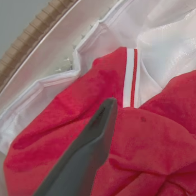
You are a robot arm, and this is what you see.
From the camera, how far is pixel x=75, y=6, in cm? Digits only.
17.1
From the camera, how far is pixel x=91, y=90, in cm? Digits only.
20.6
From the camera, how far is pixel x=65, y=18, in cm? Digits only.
17.3
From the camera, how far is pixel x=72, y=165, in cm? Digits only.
7.3
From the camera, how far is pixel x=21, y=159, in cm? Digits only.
16.9
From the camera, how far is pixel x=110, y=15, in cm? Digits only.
20.8
